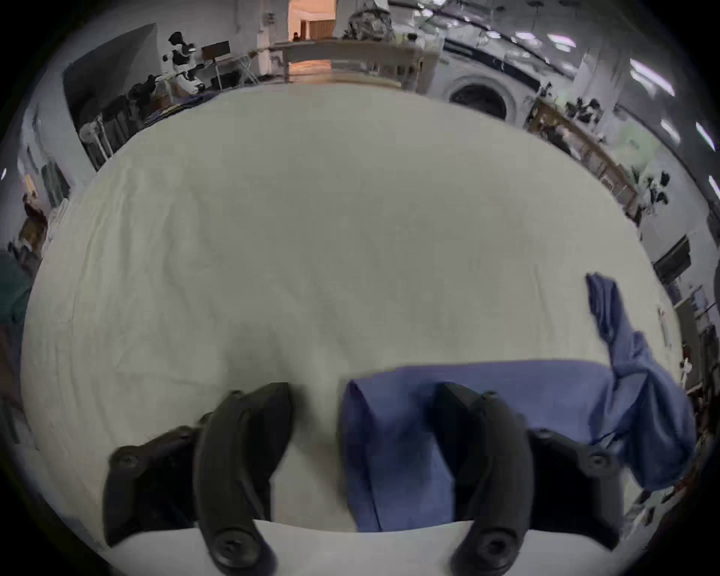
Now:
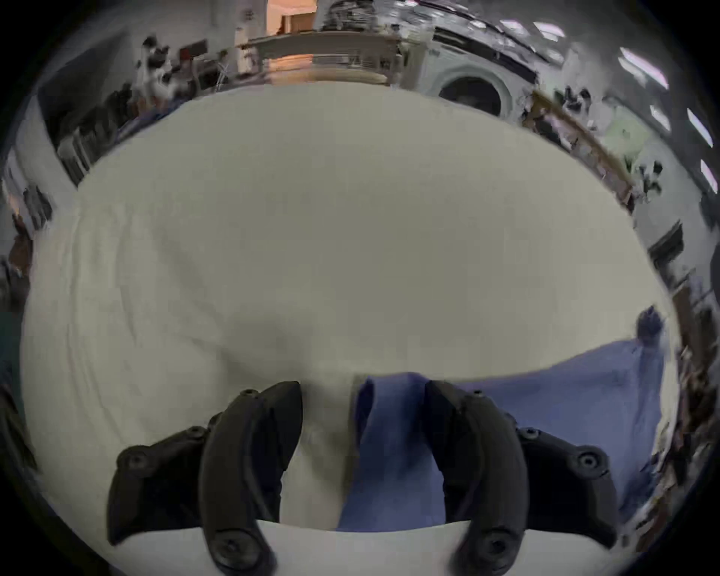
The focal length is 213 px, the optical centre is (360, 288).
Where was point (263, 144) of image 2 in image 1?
[309, 122]
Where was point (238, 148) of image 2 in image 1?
[290, 123]
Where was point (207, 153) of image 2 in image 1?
[263, 125]
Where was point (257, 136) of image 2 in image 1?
[304, 117]
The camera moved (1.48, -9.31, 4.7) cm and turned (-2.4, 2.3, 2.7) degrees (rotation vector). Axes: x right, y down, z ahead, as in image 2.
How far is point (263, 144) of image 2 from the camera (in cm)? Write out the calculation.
Match in image 1: (309, 122)
Lens distortion: too large to triangulate
Estimated depth: about 20.1 cm
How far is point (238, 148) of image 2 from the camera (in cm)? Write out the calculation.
Match in image 1: (290, 123)
Lens distortion: too large to triangulate
Estimated depth: about 19.5 cm
